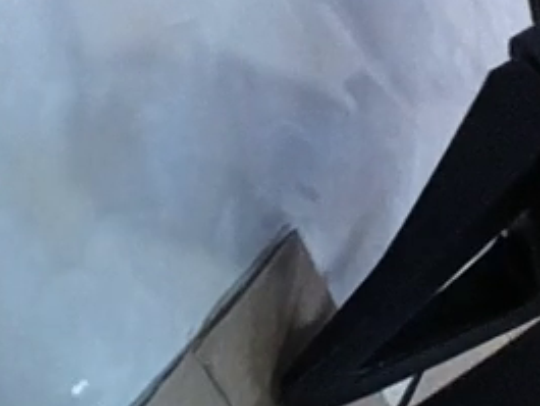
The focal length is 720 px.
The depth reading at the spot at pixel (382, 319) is 129 mm.
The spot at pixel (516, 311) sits 140 mm from the camera.
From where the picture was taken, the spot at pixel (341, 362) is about 133 mm away.
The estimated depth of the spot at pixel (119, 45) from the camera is 135 mm.
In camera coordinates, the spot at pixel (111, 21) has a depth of 135 mm.
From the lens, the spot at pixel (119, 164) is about 129 mm away.
